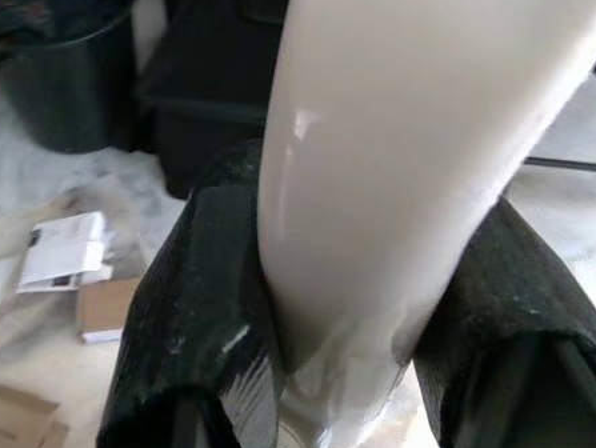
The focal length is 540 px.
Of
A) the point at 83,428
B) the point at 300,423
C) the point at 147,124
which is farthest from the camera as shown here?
the point at 147,124

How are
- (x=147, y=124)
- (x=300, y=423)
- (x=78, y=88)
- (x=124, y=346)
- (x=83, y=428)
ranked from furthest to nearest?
(x=147, y=124), (x=78, y=88), (x=83, y=428), (x=300, y=423), (x=124, y=346)

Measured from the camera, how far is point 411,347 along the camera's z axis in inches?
2.75

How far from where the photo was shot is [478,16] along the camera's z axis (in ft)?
0.20

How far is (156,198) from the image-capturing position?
94.1cm

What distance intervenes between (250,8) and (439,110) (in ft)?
3.01

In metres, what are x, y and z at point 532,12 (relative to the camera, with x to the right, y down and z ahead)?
(0.026, -0.024, 0.060)

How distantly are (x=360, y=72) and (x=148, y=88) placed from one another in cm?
75.3

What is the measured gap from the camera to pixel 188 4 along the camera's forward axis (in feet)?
2.91

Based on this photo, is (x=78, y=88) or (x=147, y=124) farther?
(x=147, y=124)

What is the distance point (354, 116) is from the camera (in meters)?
0.07

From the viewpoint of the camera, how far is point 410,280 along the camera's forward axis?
0.196 feet

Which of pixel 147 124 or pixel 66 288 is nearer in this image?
pixel 66 288

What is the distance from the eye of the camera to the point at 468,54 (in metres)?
0.06

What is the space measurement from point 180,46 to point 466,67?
831 mm

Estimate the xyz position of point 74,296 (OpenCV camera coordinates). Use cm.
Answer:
(-34.6, 11.2, 82.9)

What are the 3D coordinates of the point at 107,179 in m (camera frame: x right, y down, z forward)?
(-0.344, -0.081, 0.954)

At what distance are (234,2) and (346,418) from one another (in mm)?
937

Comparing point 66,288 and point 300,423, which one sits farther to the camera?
point 66,288

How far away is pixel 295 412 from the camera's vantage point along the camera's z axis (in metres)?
0.08

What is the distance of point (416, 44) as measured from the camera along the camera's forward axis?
0.212 ft

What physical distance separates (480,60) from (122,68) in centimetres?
90.6

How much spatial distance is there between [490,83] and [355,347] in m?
0.04
